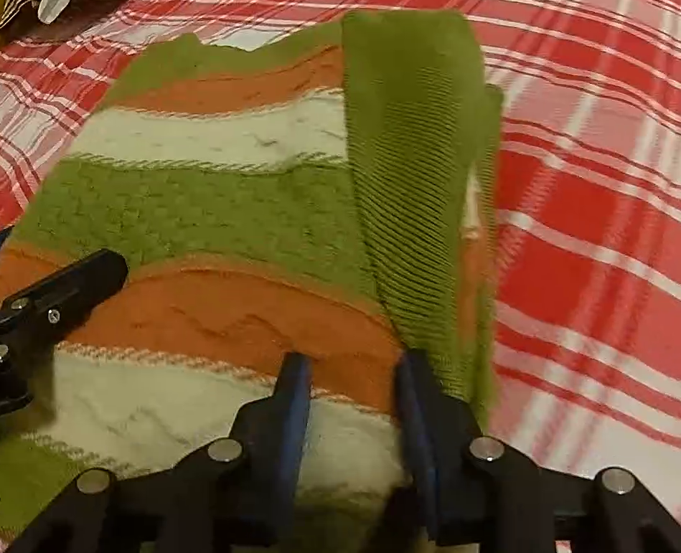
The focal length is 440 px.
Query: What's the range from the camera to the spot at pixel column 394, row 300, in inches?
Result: About 4.8 in.
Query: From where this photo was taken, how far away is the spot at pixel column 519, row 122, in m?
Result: Around 0.192 m.
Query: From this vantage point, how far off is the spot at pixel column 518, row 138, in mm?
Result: Roughly 187 mm.
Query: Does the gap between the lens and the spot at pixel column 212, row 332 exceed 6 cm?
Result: yep
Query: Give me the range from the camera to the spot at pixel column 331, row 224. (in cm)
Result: Looks like 13.8 cm.
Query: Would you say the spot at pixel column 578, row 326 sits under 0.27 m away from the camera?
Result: yep
